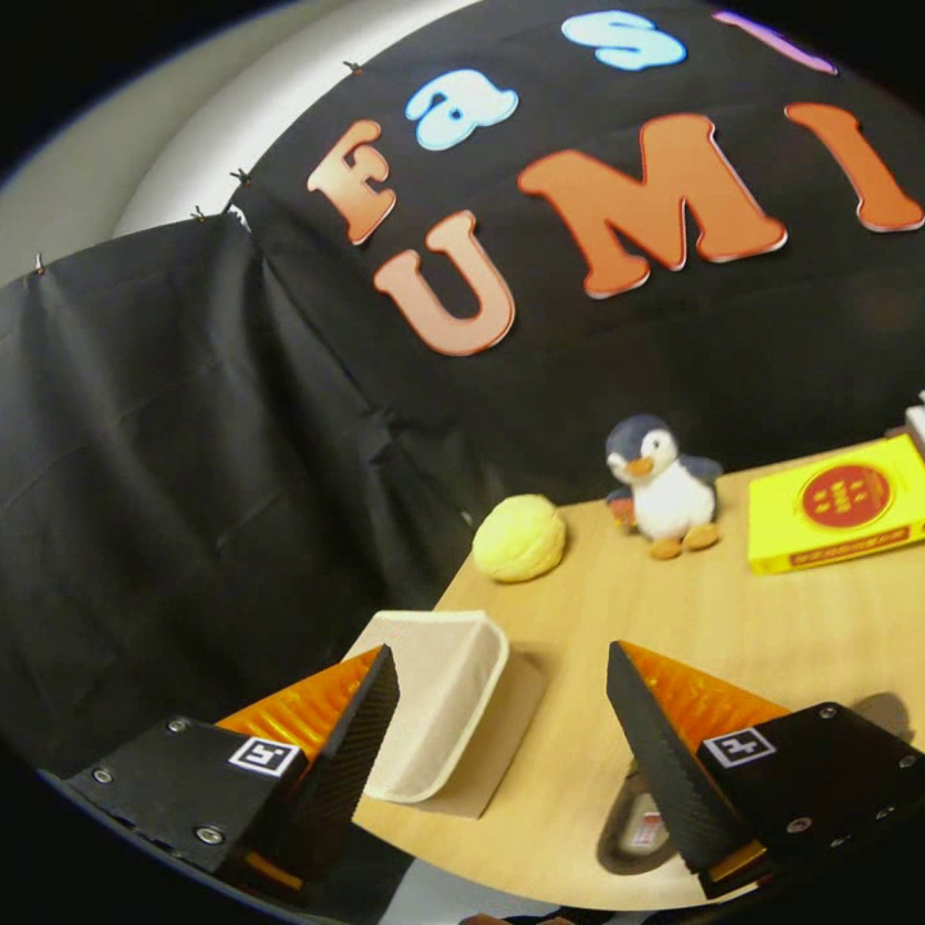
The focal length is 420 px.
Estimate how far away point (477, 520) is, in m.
1.285
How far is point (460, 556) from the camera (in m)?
1.302
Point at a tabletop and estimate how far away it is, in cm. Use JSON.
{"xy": [819, 630], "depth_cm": 34.5}
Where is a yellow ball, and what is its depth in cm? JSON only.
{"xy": [519, 537], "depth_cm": 68.4}
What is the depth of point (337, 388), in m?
1.079
